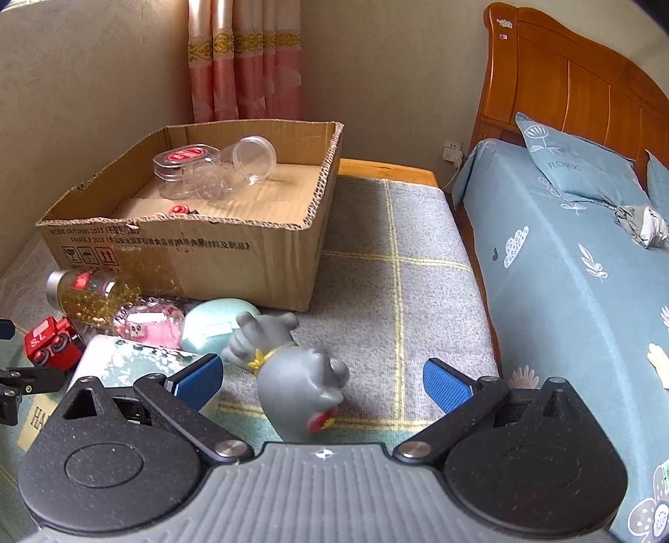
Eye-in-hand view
From the camera's point of view, how much farther is the point at (79, 182) than the point at (188, 267)? [millimetres]
approximately 179 millimetres
From the camera's point of view, how much farther is the point at (355, 198) than the point at (535, 400)? [millimetres]
approximately 285 millimetres
From the camera's point of view, how much farther is the point at (511, 79) than the point at (150, 97)? [millimetres]
approximately 312 millimetres
camera to the point at (404, 257) distance pls
[millimetres]
approximately 284 millimetres
How far is it from the point at (535, 400) over to the point at (150, 97)? [millimetres]
approximately 754 millimetres
